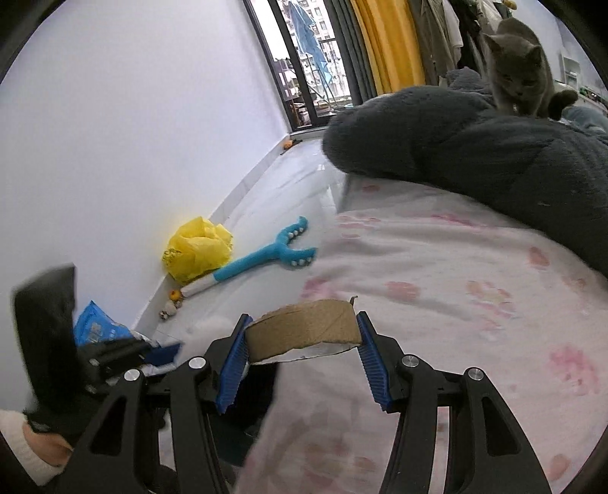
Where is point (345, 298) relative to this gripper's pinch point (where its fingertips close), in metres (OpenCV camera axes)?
(0.034, -0.001, 0.067)

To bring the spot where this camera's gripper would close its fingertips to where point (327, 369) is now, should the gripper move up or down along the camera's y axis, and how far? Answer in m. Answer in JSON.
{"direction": "down", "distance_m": 0.046}

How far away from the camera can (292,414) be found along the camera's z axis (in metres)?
0.140

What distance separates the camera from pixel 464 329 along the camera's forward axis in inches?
5.36

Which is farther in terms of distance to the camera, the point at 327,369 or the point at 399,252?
the point at 399,252

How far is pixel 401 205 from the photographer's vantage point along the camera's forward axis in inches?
10.21

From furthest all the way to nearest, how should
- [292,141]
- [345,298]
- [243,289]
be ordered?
[292,141], [243,289], [345,298]

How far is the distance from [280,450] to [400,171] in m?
0.335

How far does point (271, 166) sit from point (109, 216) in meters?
1.289

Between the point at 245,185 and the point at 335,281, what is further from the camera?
the point at 245,185

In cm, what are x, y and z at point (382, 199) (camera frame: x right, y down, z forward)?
(10.2, -7.4, 28.6)

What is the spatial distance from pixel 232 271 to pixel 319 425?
2.787 feet

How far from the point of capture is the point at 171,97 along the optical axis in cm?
83.6

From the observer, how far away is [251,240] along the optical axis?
3.538 ft

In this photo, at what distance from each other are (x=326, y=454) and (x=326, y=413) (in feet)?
0.101

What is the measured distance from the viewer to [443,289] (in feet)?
0.544

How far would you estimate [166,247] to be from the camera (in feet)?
3.090

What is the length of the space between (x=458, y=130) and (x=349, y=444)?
0.335 m

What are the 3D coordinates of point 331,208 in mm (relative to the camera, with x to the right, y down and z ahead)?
(129, -226, 1077)

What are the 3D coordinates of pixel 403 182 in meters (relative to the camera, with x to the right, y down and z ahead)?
(0.141, -0.105, 0.297)

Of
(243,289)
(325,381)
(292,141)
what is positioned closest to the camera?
(325,381)

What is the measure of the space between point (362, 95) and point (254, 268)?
59.33 inches

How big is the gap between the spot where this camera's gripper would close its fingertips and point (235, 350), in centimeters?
5.1

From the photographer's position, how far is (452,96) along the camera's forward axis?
0.196m

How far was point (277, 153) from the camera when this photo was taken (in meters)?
1.844

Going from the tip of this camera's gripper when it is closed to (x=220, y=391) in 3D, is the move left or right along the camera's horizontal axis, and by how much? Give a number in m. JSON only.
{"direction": "left", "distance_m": 0.029}

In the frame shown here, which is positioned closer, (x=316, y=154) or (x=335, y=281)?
(x=335, y=281)
